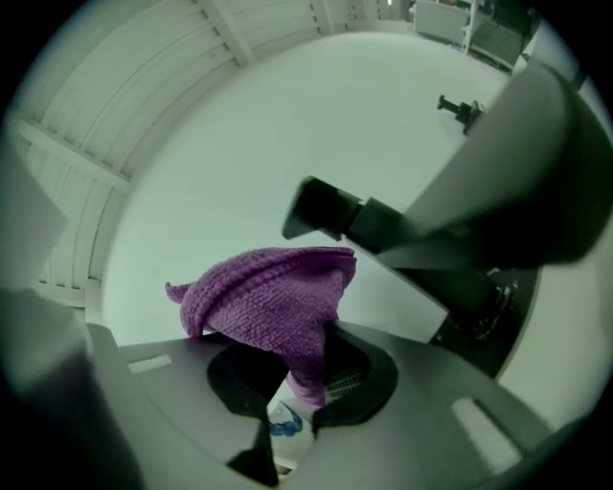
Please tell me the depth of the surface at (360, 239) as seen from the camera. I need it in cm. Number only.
10.7
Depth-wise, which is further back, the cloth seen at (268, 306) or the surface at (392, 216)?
surface at (392, 216)
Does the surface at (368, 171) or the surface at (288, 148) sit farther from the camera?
surface at (288, 148)
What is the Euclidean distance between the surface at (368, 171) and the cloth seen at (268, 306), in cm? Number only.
22.6
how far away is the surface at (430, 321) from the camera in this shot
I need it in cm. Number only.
13.6
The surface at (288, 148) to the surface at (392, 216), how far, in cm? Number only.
25.2
